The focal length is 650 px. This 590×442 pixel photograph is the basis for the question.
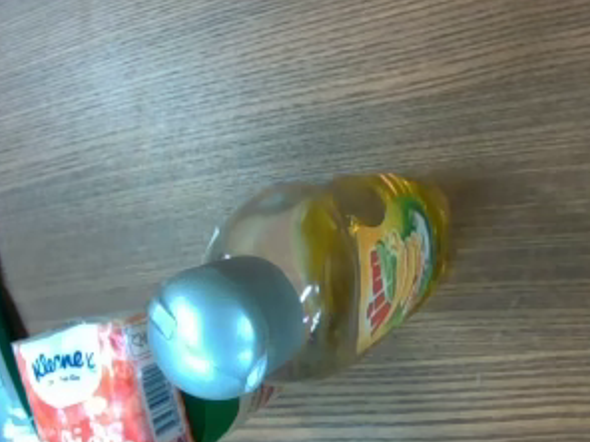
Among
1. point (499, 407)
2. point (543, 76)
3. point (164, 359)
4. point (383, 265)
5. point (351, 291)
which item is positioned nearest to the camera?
point (164, 359)

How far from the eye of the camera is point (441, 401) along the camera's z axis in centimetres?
29.1

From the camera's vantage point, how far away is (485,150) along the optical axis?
0.891 feet

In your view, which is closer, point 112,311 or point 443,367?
point 443,367

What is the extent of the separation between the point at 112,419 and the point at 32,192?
196 millimetres

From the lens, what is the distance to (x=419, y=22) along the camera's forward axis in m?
0.278

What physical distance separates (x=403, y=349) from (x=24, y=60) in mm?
257

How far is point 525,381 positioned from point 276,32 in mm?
195

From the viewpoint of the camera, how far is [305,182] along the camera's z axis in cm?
30.8

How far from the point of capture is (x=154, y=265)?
0.351 meters

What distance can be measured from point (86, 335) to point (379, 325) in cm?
10.4

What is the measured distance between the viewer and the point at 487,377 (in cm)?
28.0

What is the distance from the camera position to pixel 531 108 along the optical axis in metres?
0.262

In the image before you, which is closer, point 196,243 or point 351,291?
point 351,291

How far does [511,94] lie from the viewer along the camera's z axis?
265 mm

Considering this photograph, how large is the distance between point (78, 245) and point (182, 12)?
0.457ft

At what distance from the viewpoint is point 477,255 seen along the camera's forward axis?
0.910ft

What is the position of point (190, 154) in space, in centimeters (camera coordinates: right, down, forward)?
(-5.1, -3.3, 33.4)

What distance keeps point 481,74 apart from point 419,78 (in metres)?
0.027

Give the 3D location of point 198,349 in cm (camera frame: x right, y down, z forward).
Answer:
(-2.1, 2.8, 14.1)

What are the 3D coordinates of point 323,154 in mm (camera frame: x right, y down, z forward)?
(14, -30, 303)

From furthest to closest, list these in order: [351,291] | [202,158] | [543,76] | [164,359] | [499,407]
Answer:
[202,158] → [499,407] → [543,76] → [351,291] → [164,359]

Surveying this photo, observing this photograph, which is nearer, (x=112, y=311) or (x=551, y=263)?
(x=551, y=263)
